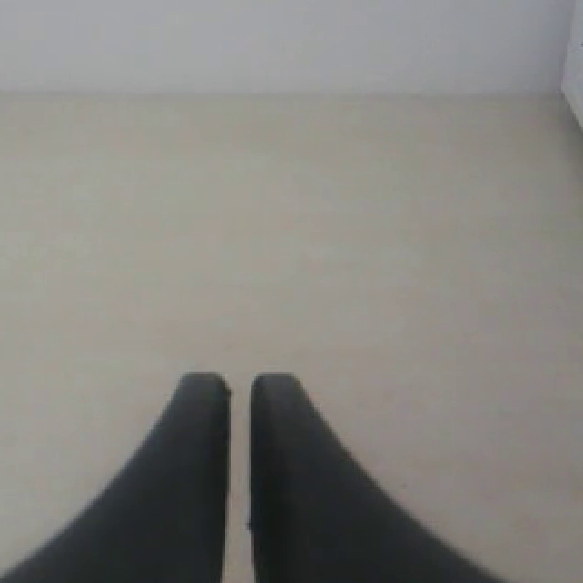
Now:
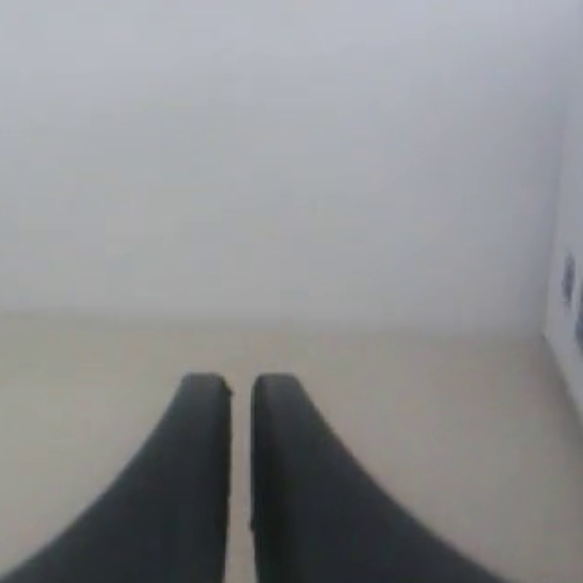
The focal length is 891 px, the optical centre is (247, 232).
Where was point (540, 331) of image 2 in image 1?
[558, 85]
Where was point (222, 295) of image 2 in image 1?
[225, 61]
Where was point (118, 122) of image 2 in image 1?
out of view
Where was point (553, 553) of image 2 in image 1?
[567, 289]
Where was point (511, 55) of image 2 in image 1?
out of view
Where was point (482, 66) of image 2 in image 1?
out of view
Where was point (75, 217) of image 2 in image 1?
out of view
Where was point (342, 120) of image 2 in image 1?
out of view
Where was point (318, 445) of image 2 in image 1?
on the gripper
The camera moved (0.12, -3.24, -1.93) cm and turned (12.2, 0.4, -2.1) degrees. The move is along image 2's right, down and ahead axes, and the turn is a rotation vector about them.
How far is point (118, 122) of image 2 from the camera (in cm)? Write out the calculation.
Same point in image 1: out of view, so can't triangulate
Estimated depth: about 64.9 cm
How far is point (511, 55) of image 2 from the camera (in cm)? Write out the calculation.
Same point in image 1: out of view, so can't triangulate
Estimated depth: about 60.7 cm
